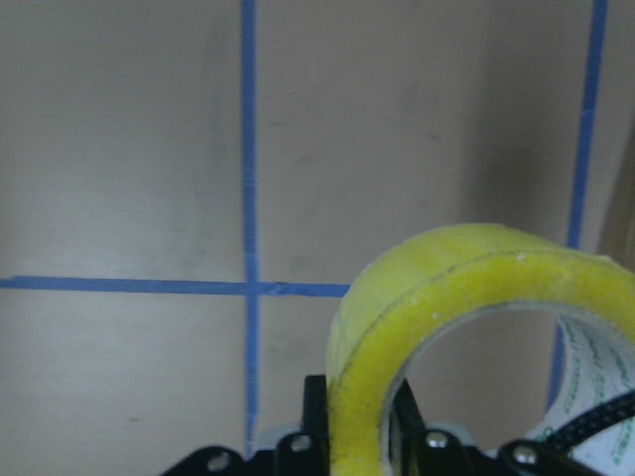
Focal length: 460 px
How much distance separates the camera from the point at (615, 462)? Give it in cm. 14.8
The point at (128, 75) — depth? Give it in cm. 31.2
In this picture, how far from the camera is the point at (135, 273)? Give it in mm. 339
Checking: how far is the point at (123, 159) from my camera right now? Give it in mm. 323
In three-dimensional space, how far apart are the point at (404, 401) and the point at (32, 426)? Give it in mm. 352
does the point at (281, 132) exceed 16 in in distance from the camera No.
